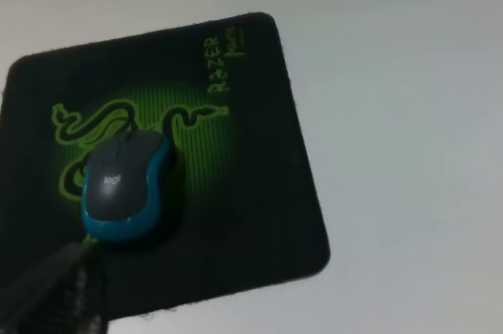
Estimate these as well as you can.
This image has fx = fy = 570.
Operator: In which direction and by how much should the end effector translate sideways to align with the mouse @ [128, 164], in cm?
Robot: 12.6 cm to the left
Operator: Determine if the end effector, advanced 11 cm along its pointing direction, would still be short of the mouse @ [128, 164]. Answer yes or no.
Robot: yes
